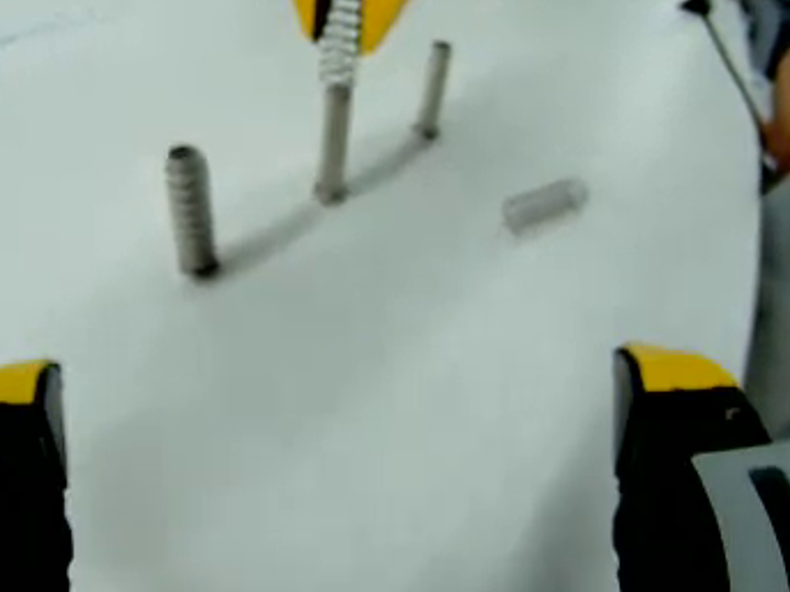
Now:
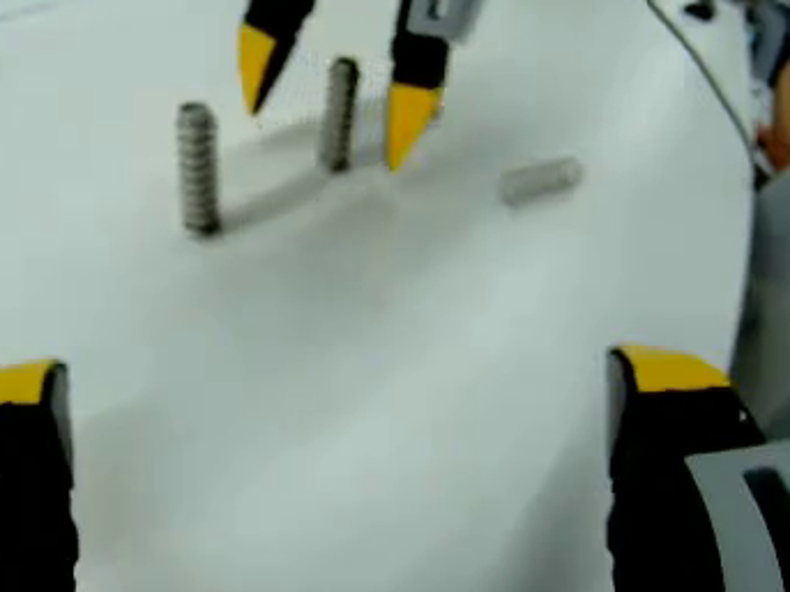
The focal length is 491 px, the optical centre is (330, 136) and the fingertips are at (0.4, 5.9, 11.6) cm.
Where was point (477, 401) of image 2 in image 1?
[481, 430]
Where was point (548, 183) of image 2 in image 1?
[553, 206]
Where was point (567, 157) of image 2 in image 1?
[572, 178]
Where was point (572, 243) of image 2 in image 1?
[577, 265]
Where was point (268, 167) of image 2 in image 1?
[262, 203]
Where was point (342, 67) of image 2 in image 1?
[335, 92]
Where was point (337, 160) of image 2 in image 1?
[334, 189]
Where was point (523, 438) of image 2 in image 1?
[527, 459]
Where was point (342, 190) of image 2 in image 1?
[339, 219]
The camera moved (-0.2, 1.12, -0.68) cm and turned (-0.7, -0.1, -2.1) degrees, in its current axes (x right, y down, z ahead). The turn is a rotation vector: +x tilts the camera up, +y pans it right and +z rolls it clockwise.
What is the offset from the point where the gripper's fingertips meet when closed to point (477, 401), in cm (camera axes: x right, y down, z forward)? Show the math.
In image 1: (481, 430)
Lens distortion: too large to triangulate
Estimated depth ≈ 14.3 cm
Right of the camera ≈ 5.0 cm
Down from the camera ≈ 9.0 cm
From the fingertips = (right, down, depth) - fingertips = (5.0, 9.0, 14.3) - (0.4, 5.9, 11.6) = (4.6, 3.1, 2.7) cm
Would the fingertips close on that exact spot? no
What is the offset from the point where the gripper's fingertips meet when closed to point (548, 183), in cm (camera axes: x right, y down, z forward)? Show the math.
In image 1: (553, 206)
Lens distortion: too large to triangulate
Estimated depth ≈ 23.9 cm
Right of the camera ≈ 11.4 cm
Down from the camera ≈ 2.5 cm
From the fingertips = (right, down, depth) - fingertips = (11.4, 2.5, 23.9) - (0.4, 5.9, 11.6) = (11.0, -3.4, 12.3) cm
Would the fingertips close on that exact spot? no
